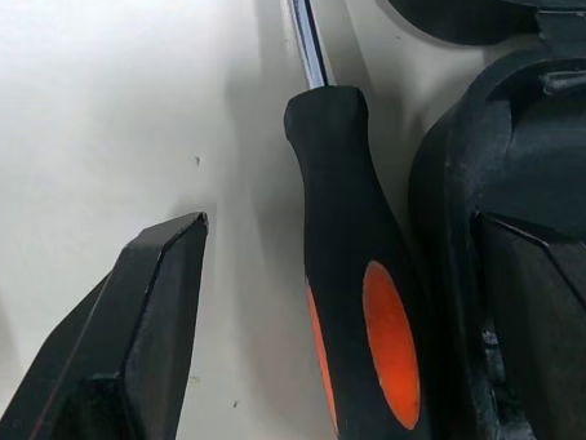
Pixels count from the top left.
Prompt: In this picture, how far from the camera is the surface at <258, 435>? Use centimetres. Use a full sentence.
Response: In camera coordinates, the surface at <258, 435> has a depth of 10.3 cm.

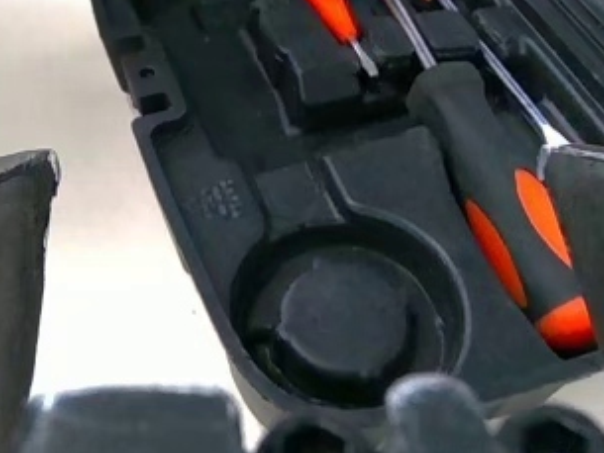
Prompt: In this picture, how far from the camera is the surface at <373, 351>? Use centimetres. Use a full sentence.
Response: In camera coordinates, the surface at <373, 351> has a depth of 19.3 cm.

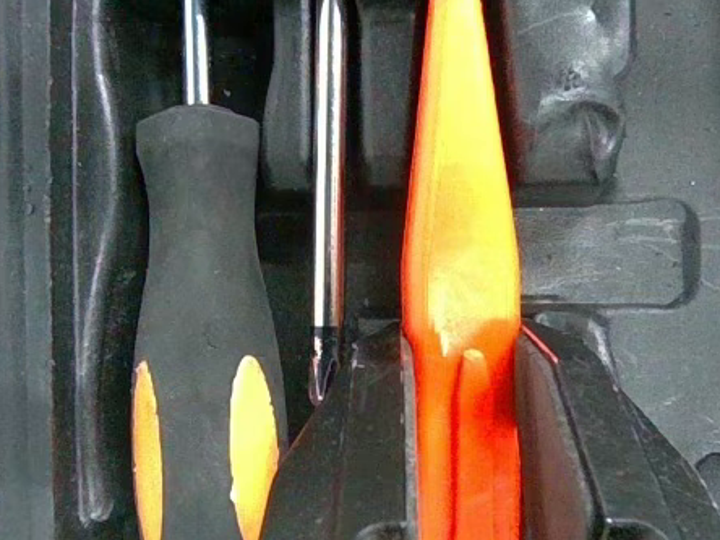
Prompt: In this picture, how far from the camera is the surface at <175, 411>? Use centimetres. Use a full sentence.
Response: In camera coordinates, the surface at <175, 411> has a depth of 9.5 cm.

